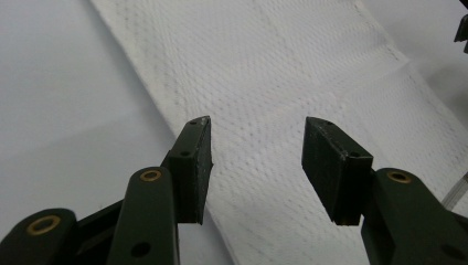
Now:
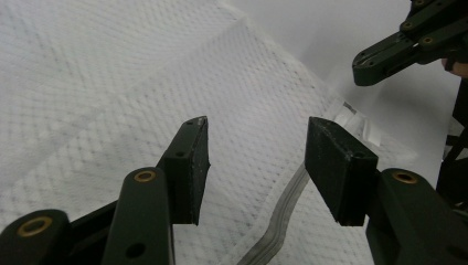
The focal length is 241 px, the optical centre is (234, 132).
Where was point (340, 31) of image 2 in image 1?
out of view
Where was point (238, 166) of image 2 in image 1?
hidden
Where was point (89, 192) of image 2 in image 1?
hidden
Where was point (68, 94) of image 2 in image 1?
[297, 87]
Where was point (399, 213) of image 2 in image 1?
on the gripper
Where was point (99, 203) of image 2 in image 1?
hidden
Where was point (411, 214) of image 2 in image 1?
on the gripper
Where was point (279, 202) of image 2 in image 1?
hidden
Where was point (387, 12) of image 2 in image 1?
out of view
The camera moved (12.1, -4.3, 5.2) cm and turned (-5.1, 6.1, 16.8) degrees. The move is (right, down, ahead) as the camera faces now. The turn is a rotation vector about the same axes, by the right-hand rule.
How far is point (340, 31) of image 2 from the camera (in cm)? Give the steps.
In image 1: out of view, so can't triangulate
Depth ≈ 27.1 cm
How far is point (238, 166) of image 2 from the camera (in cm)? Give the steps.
In image 1: hidden, so can't triangulate
Depth ≈ 16.8 cm
